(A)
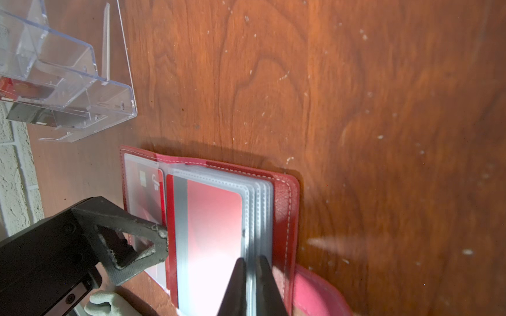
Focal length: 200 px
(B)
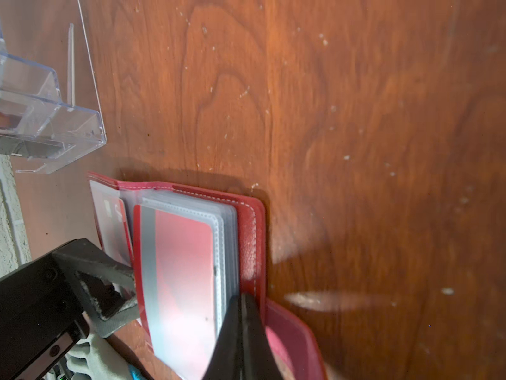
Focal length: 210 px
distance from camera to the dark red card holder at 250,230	0.088 metres
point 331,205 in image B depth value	0.073 metres
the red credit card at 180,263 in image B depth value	0.096 metres
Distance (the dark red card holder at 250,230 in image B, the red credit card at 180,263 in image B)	0.037 metres
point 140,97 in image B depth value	0.124 metres
